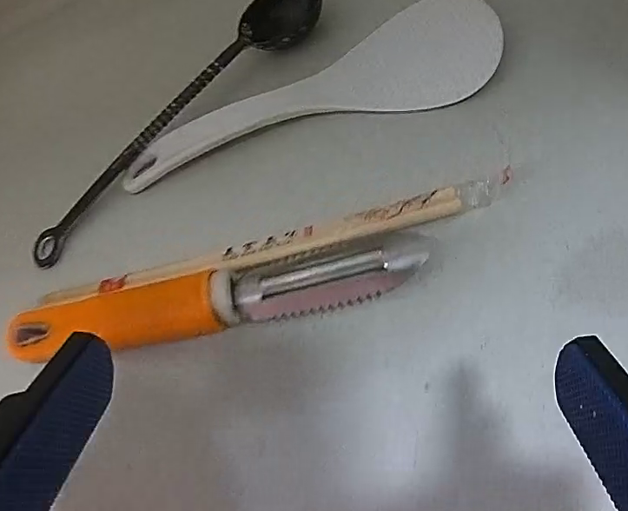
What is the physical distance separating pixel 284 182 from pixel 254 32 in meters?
0.088

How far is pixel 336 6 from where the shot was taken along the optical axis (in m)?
0.264

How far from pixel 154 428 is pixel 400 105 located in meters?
0.167

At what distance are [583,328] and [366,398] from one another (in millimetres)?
75

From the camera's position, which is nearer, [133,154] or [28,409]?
[28,409]

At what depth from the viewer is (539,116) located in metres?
0.198

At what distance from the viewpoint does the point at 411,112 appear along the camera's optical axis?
0.219m

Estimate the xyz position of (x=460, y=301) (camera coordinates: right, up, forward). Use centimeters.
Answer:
(5.0, -1.6, 17.9)

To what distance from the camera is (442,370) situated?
0.171m

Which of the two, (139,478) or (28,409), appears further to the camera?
(139,478)

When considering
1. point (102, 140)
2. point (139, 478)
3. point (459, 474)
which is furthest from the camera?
point (102, 140)

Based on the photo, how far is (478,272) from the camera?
18.1 centimetres

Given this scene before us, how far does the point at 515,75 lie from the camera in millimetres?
210

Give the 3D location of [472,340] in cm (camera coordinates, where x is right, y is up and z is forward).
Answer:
(5.2, -2.9, 17.2)

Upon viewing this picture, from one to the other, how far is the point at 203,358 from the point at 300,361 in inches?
1.55

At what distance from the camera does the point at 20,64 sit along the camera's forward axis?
0.357 meters

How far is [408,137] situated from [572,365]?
0.444 feet

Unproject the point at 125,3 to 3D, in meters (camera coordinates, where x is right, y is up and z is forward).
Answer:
(-0.140, 0.179, 0.340)

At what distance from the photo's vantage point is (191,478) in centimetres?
18.1

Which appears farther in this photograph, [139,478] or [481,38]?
[481,38]

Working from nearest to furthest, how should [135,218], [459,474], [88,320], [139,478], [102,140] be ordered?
[459,474] < [139,478] < [88,320] < [135,218] < [102,140]

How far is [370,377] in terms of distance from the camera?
0.178m

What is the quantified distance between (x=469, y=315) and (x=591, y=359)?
0.081m
